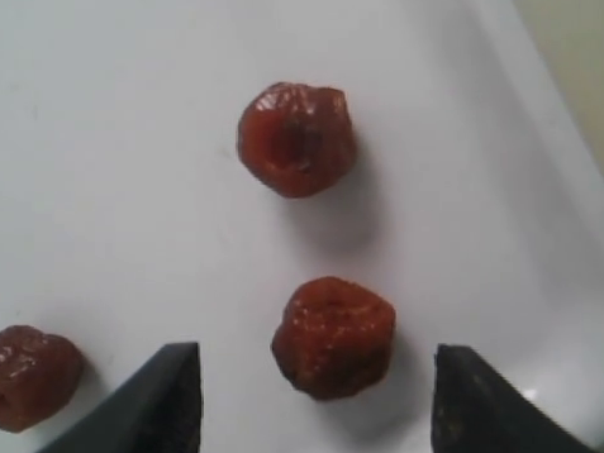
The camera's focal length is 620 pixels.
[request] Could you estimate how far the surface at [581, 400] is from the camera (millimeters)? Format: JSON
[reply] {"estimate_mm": 135}
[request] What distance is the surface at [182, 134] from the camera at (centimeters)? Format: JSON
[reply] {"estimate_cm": 15.0}
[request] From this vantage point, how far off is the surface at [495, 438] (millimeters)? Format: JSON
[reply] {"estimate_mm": 85}
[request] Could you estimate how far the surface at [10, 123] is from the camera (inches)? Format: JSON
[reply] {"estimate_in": 6.3}
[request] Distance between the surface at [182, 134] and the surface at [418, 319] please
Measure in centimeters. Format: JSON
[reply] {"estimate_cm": 7.1}
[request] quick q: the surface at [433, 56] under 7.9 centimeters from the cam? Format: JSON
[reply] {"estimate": false}
